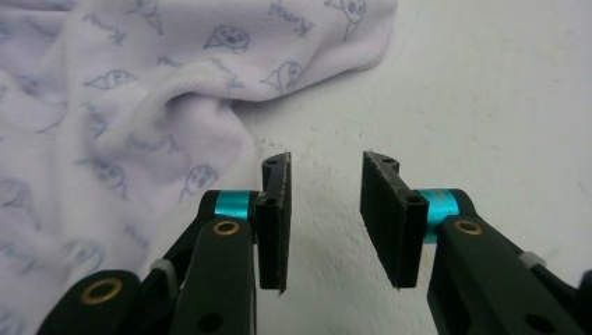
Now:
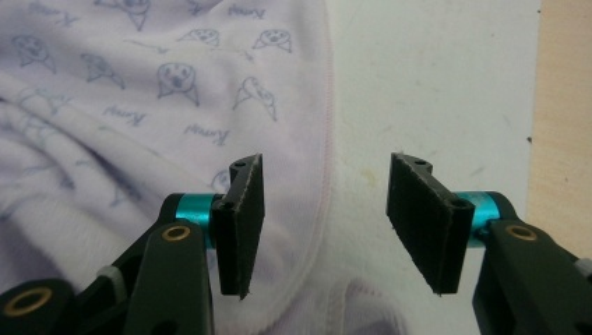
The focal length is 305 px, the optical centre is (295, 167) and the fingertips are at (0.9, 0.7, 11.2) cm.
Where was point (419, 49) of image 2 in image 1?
[473, 97]
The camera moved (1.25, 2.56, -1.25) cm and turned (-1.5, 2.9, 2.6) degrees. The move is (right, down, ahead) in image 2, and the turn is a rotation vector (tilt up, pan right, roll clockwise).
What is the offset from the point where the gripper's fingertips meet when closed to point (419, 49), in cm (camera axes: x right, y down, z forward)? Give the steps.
In image 1: (473, 97)
Lens distortion: small
With the camera's turn undone = (473, 97) rotated by (1.5, -2.9, -2.6) degrees = (451, 83)
Disparity in y = 83 − 49 = 34 px
Pixels from centre = 83 − 167 = -84 px
Depth = (focal length × move down − pixels from centre × move ahead) / disparity = (305 × 2.56 − (-84) × (-1.25)) / 34 = (780.8 − 105) / 34 = 675.8 / 34 = 19.9 cm
Right of the camera = (x − centre x) × depth / focal length = (419 − 295) × 19.9 / 305 = 8.1 cm
Down from the camera = (y − centre y) × depth / focal length = (49 − 167) × 19.9 / 305 = -7.7 cm
Offset = (right, down, depth) − fingertips = (8.1, -7.7, 19.9) − (0.9, 0.7, 11.2) = (7.2, -8.4, 8.7) cm
Between the fingers? no
